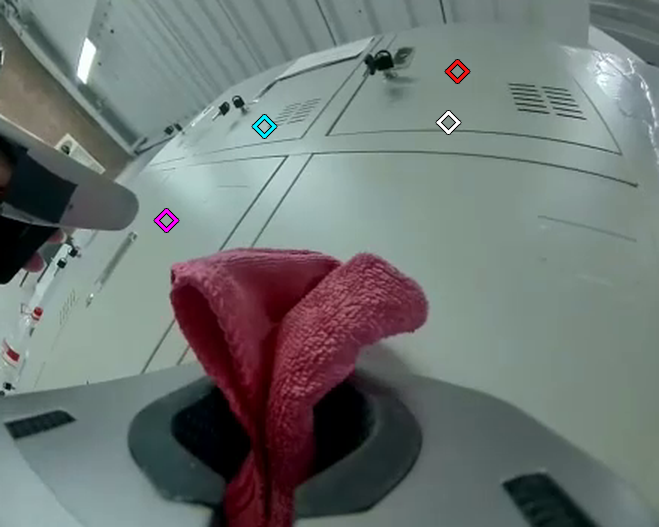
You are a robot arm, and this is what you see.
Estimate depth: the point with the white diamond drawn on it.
around 16.5 centimetres
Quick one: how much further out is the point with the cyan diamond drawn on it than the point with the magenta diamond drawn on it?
around 4.0 centimetres
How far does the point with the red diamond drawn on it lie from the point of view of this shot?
around 20.0 centimetres
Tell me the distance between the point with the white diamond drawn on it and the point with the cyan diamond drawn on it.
around 24.2 centimetres
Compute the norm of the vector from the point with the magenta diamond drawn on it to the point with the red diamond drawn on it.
around 40.6 centimetres
